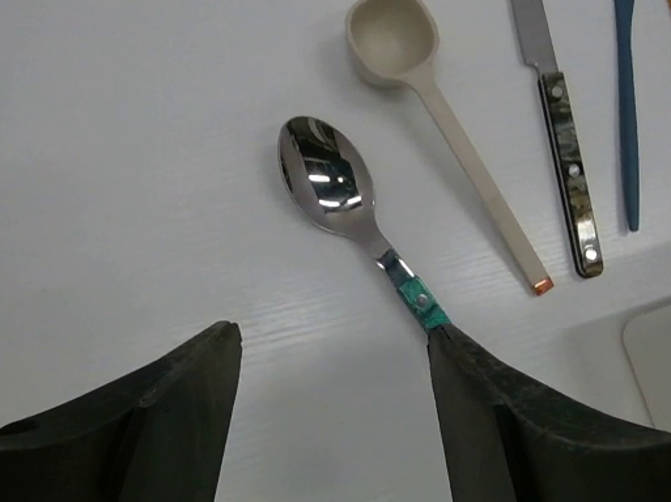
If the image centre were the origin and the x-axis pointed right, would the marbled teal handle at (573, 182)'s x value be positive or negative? Positive.
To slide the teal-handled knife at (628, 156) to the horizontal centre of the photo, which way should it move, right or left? Left.
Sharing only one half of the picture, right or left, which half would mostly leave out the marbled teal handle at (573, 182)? Left.
